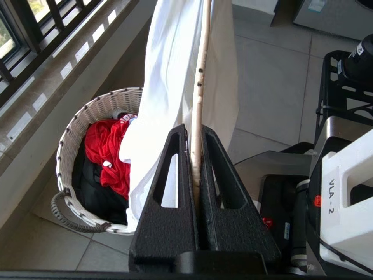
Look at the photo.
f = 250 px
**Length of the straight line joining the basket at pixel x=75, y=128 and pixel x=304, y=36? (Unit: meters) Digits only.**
1.319

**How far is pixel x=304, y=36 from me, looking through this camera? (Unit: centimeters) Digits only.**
141.5

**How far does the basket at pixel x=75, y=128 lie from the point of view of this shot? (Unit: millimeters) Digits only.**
641

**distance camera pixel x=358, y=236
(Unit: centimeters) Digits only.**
35.1

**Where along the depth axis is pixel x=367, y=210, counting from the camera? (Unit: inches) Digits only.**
13.7

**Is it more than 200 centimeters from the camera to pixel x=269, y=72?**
no

